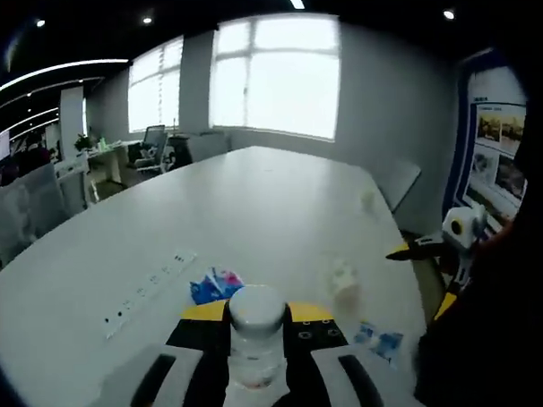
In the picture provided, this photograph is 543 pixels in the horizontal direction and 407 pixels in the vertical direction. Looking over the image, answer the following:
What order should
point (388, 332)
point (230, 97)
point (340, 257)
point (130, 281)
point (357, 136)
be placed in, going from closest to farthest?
point (388, 332), point (130, 281), point (340, 257), point (357, 136), point (230, 97)

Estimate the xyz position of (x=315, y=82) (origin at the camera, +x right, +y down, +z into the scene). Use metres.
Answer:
(0.474, -1.289, 1.689)

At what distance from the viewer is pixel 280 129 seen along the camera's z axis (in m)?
2.084

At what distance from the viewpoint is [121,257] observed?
36.4cm

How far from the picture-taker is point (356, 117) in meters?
1.680

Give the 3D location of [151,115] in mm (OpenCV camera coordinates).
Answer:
(-2232, -1689, 2792)

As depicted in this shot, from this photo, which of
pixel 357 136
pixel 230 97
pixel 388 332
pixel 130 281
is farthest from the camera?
pixel 230 97

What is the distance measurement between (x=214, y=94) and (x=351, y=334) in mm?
2746

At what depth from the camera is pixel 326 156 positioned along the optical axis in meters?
1.966

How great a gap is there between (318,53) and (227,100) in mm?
1298

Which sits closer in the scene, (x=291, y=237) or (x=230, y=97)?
(x=291, y=237)

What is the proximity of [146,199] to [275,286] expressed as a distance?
0.609 meters

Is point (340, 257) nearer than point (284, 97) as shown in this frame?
Yes

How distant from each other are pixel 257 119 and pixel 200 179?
1609 mm

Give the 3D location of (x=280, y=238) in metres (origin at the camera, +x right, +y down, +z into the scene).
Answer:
(0.022, 0.090, 0.488)

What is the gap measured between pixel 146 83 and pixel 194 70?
1452 mm

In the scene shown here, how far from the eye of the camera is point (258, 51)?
5.716 feet

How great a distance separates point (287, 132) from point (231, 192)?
5.189 feet

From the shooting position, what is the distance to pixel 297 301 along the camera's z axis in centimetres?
32.2

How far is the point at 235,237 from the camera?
1.575 ft

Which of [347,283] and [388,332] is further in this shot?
[347,283]

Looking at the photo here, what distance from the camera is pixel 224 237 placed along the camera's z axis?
1.567 feet

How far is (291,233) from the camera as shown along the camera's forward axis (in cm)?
51.2
